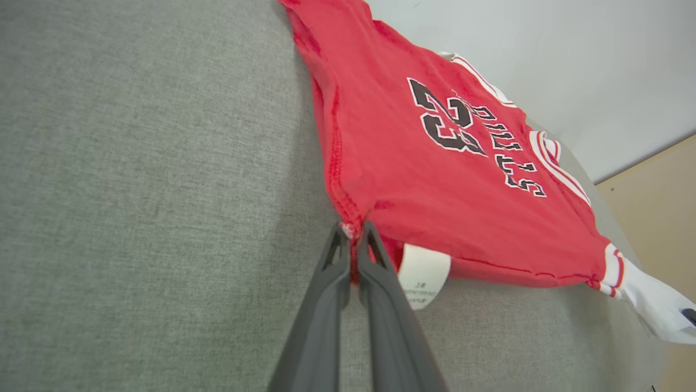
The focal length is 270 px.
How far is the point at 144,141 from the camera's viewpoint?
0.403 ft

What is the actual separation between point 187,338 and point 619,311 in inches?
17.32

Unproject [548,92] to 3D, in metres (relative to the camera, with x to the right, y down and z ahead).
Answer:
(0.623, -0.292, 0.800)

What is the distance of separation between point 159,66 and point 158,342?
0.450ft

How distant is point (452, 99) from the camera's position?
289mm

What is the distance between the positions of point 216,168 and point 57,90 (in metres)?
0.08

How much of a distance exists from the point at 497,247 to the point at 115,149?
225mm

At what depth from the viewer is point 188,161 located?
0.13m

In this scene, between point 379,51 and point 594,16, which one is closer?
point 379,51

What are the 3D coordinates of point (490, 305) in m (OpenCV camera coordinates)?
(0.102, 0.084, 0.187)

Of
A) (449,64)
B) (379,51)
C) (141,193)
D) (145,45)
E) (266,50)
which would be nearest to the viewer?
(141,193)

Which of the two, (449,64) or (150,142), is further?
(449,64)

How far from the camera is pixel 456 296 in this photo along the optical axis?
0.573 ft

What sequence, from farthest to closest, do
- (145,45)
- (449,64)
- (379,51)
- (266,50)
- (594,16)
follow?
(594,16)
(449,64)
(379,51)
(266,50)
(145,45)

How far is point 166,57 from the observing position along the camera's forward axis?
149 millimetres

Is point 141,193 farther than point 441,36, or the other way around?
point 441,36

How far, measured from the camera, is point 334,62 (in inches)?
8.03

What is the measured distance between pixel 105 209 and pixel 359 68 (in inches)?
7.55

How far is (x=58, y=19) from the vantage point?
12.9 centimetres

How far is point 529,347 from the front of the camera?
192 millimetres

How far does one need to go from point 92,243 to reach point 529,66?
3.050ft

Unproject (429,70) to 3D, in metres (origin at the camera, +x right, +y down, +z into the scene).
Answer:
(0.093, -0.131, 0.297)

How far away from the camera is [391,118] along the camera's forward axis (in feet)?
0.67
